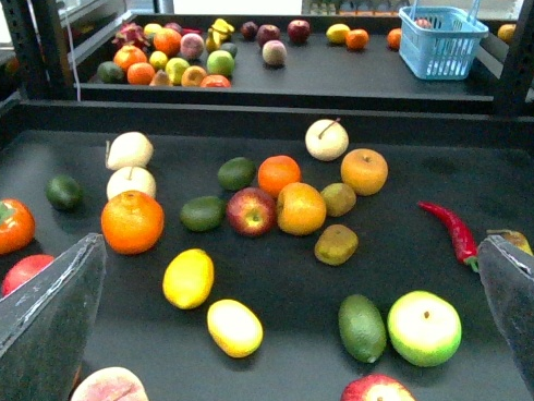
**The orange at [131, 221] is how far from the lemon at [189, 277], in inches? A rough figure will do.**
5 in

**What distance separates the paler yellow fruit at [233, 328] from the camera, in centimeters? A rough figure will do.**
53 cm

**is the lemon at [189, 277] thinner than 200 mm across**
yep

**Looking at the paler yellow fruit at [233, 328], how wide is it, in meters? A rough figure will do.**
0.08 m

